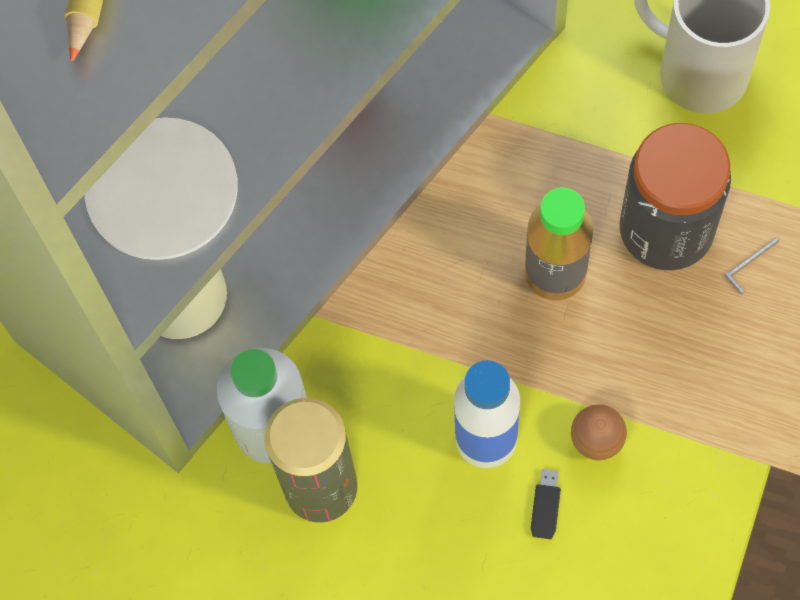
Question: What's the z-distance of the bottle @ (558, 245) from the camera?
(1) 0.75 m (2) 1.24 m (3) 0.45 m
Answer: 2

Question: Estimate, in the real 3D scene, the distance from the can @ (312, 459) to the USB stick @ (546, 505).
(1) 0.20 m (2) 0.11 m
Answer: 1

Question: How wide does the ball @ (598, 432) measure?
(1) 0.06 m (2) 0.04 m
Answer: 2

